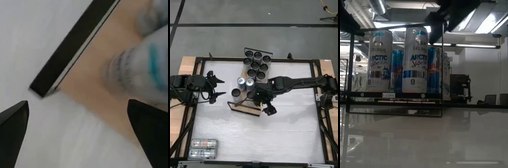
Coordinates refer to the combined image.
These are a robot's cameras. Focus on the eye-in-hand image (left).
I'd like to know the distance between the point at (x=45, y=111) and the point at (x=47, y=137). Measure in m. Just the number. 0.048
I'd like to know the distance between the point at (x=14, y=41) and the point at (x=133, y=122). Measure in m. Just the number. 0.244
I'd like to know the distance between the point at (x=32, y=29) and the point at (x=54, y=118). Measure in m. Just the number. 0.166
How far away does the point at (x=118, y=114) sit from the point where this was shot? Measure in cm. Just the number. 23.4
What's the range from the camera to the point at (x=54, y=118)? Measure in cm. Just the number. 26.6
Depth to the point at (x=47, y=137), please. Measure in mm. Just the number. 264
